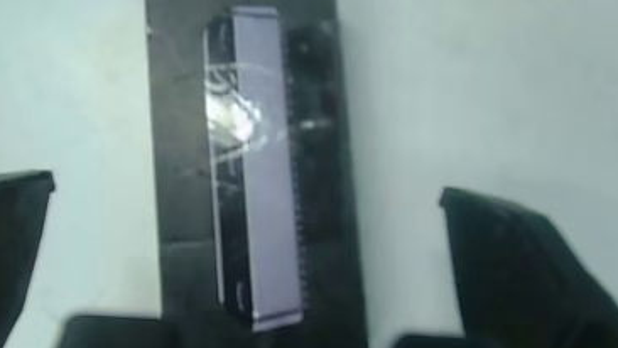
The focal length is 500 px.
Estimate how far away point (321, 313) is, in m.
0.132
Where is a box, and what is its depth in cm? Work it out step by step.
Location: (252, 154)
Opposite edges: (156, 177), (350, 161)
Apparent size = √((350 − 156)² + (177 − 161)²) = 195 px
Real size ≈ 5.4 cm
Distance from the camera = focal length × real size ÷ apparent size = 500 × 5.4 ÷ 195 = 13.8 cm
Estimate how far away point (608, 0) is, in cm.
15.7
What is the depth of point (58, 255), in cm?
16.5
